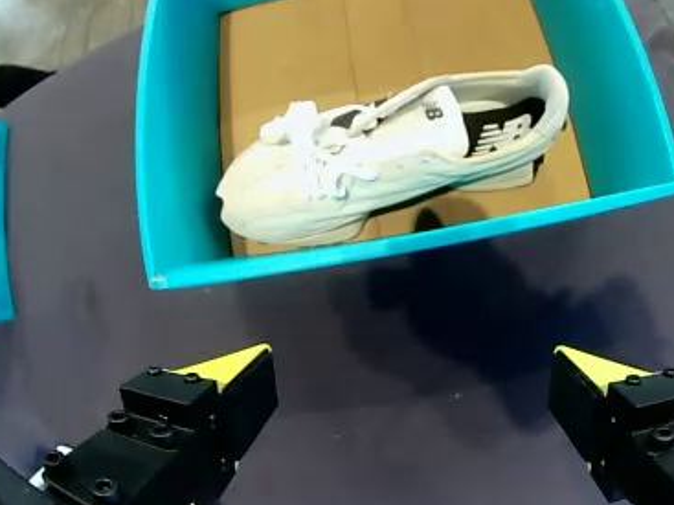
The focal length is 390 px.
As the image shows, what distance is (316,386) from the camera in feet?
1.184

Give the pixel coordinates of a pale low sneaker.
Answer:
(390, 155)

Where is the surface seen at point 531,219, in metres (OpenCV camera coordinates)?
(0.110, -0.018, 0.200)

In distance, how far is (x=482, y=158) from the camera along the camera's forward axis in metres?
0.243

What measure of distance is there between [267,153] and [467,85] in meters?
0.164

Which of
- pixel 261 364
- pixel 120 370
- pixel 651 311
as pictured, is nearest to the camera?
pixel 261 364

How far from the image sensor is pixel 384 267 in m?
0.350

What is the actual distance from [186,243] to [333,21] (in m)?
0.265

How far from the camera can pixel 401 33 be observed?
343 millimetres

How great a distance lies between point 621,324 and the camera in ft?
1.032

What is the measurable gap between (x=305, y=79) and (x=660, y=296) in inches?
17.39

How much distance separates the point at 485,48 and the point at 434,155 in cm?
19.4

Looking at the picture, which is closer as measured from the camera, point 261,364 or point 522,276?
point 261,364

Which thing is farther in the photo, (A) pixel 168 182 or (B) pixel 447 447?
(B) pixel 447 447

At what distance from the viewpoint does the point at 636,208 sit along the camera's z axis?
1.019 ft

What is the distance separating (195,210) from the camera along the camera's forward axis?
30.8 cm

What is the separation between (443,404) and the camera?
1.126 feet

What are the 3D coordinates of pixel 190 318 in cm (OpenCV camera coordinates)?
(-15.5, 7.0, 38.0)
